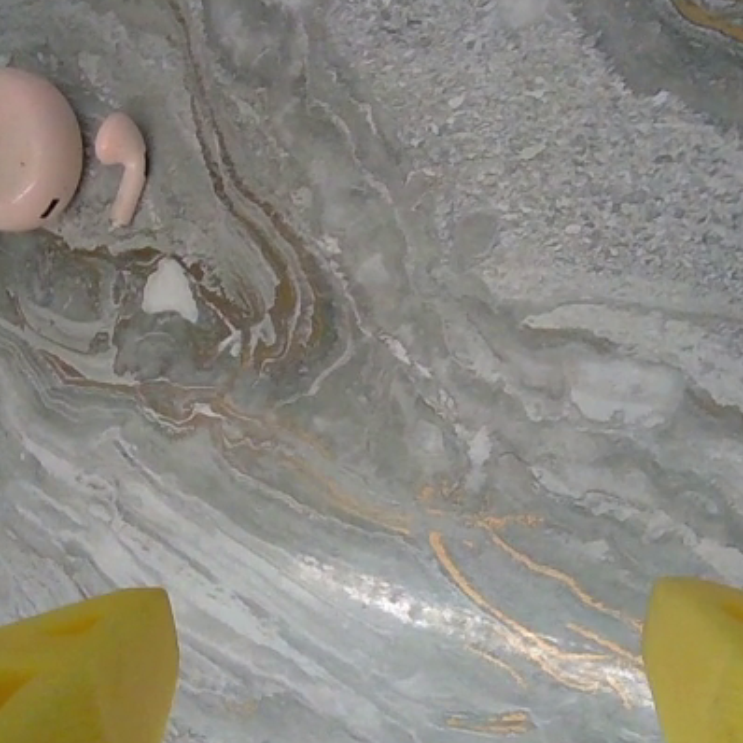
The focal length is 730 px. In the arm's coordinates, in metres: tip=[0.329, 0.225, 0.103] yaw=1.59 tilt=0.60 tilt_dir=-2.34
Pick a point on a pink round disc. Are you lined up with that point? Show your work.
Pink round disc: at (12, 144)
Spot straight below the gripper: (569, 479)
Offset right in the image ≈ -0.156 m
Offset up in the image ≈ 0.093 m
Image right, in the arm's axes = (cos(yaw), sin(yaw)) = (cos(1.59), sin(1.59)) = (-0.019, 1.000)
Image up, in the arm's axes = (-sin(yaw), cos(yaw)) = (-1.000, -0.019)
Move = offset right × image right + offset up × image up = -0.156 × (-0.019, 1.000) + 0.093 × (-1.000, -0.019) = (-0.090, -0.158) m
New position = tip + move = (0.329, 0.225) + (-0.090, -0.158) = (0.239, 0.067) m
Distance to move = √((-0.090)² + (-0.158)²) = 0.182 m
Lined up (within 0.02 m)? 0.182 ≥ 0.02, so no
